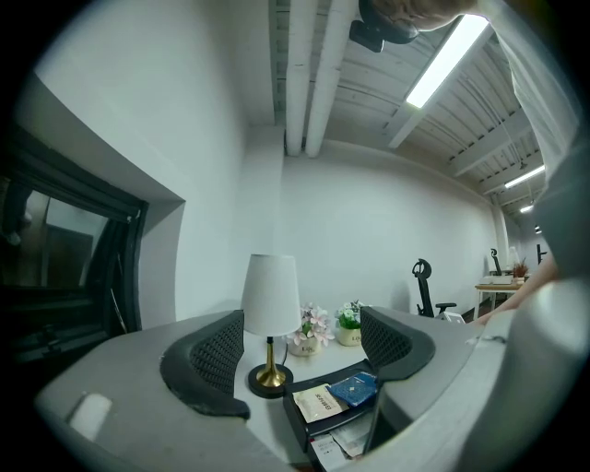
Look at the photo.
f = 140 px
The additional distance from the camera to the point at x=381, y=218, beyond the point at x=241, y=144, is 1.1 feet.
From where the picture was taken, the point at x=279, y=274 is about 0.9 feet away.
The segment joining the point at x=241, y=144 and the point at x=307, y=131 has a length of 2.4 feet.
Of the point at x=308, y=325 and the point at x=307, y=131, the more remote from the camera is the point at x=307, y=131.
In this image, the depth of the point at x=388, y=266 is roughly 4.5 feet.
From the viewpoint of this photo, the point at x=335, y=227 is 4.6 feet away.
